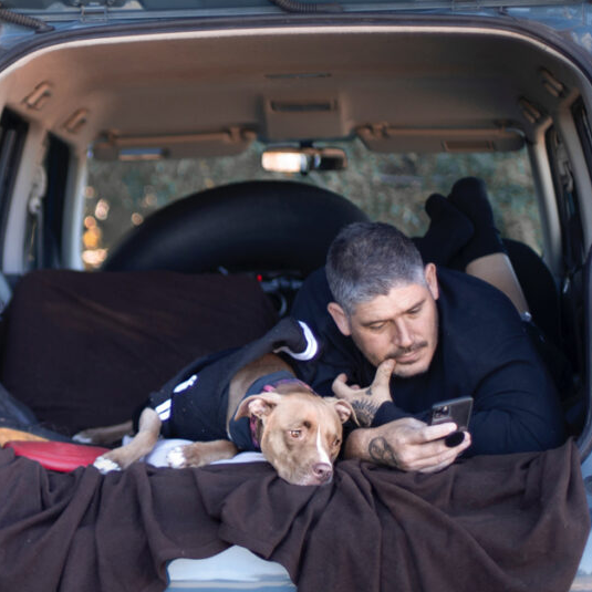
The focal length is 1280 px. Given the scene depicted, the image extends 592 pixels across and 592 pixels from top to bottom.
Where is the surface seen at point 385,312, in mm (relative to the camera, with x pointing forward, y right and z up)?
(3374, 236, -44)

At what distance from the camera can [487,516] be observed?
9.18 feet

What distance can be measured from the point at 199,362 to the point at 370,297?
0.59 metres

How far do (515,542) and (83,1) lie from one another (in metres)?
1.82

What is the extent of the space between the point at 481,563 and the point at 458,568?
6 centimetres

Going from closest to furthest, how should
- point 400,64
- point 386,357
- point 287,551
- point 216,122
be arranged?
point 287,551 < point 386,357 < point 400,64 < point 216,122

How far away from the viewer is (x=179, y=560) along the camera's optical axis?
2746mm

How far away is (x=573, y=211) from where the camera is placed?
434 centimetres

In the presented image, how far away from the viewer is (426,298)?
343cm

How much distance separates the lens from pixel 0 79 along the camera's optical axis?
11.2 feet

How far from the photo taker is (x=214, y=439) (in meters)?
3.56

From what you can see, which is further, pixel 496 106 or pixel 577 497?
pixel 496 106

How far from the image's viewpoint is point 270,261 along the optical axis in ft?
16.5

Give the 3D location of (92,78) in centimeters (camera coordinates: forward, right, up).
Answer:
(441, -71, 76)

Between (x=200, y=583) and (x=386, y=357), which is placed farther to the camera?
(x=386, y=357)

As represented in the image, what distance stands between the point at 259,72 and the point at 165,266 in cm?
97

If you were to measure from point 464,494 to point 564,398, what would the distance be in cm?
108

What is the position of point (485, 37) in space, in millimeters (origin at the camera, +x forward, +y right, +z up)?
(3502, 515, 705)

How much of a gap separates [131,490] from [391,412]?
72 centimetres

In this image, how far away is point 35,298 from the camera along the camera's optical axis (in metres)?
4.18

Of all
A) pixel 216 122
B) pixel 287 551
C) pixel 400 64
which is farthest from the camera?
pixel 216 122

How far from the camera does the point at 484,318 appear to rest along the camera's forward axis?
11.2 ft

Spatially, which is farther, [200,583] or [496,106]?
[496,106]
